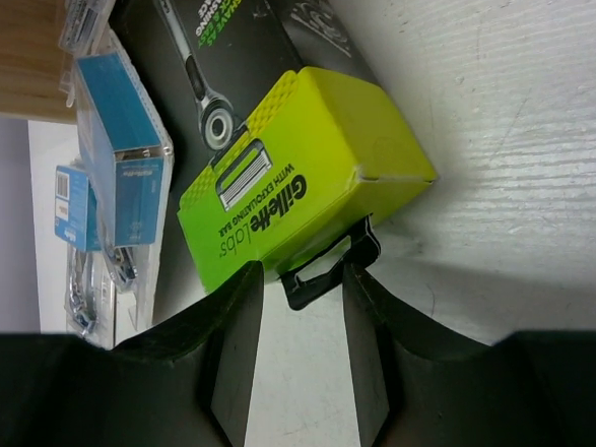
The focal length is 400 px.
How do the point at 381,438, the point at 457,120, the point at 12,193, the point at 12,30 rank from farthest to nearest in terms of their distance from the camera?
1. the point at 12,193
2. the point at 12,30
3. the point at 457,120
4. the point at 381,438

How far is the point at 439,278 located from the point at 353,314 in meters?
0.062

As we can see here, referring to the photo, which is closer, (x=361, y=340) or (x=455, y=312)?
(x=361, y=340)

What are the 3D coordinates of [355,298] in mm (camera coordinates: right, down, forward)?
(16, 20, 109)

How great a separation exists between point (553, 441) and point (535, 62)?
0.141 metres

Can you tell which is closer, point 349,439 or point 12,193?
point 349,439

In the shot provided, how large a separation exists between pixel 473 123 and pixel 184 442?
0.139m

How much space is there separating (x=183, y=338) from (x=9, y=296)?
596 mm

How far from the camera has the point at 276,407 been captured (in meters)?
0.231

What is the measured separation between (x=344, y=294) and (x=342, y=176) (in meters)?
0.042

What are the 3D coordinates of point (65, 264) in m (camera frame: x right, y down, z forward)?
(-0.263, 0.047, 0.453)

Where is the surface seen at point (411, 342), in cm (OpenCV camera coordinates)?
(2.1, 2.2, 7.3)

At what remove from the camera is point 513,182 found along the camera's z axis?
140 mm

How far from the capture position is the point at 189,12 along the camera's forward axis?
0.173 metres

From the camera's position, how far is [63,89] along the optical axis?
1.121 ft

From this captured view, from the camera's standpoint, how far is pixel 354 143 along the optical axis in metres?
0.126

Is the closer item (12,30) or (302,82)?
(302,82)

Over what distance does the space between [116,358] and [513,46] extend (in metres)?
0.155

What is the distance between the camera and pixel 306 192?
136 millimetres

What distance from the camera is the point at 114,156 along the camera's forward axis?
0.180 meters

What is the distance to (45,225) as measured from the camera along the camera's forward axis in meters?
0.493

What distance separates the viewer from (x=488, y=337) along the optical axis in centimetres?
14.9

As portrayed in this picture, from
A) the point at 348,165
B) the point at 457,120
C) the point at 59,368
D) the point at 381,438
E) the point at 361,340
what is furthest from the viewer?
the point at 457,120
